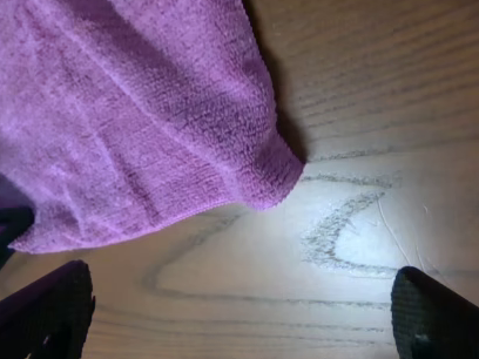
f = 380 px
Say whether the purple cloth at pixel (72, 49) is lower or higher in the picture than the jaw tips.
higher
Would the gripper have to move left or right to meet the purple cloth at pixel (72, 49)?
left
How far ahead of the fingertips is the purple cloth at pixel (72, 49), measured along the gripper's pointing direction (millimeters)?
roughly 160 millimeters
